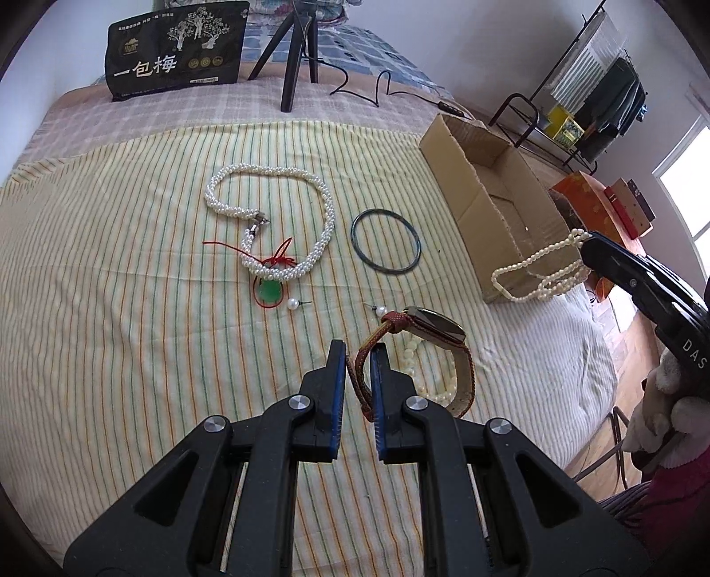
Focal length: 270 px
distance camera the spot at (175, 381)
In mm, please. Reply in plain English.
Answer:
The distance from the camera to the spot at (175, 381) is 138 millimetres.
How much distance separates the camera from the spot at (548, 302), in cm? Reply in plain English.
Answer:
From the lens, the spot at (548, 302) is about 29.3 centimetres away.
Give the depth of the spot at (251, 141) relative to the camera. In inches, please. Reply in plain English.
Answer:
The camera sees the spot at (251, 141) at a depth of 10.1 inches.
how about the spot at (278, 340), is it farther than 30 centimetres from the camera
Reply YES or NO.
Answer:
NO.
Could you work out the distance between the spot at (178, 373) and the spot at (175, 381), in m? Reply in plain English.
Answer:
distance from the spot at (178, 373) to the spot at (175, 381) is roughly 0.006 metres
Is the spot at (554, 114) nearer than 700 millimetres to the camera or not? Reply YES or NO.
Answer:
NO.
